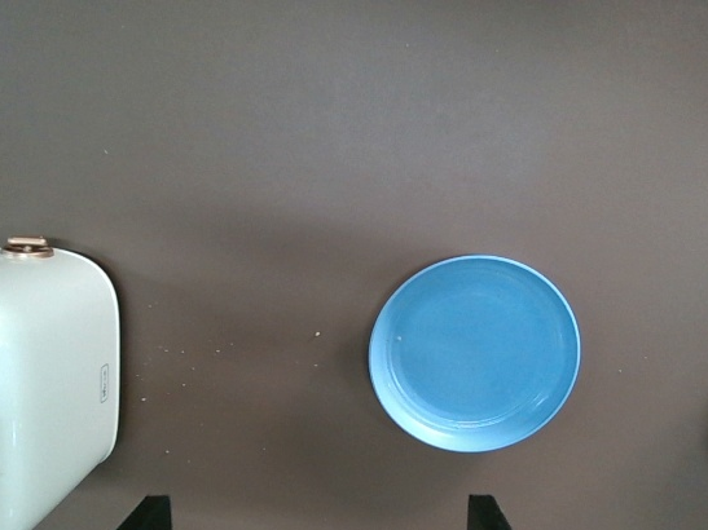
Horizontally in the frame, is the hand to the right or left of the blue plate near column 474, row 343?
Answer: Left
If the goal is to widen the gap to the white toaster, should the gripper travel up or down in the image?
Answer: Down
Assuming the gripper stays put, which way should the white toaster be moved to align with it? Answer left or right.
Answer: Right
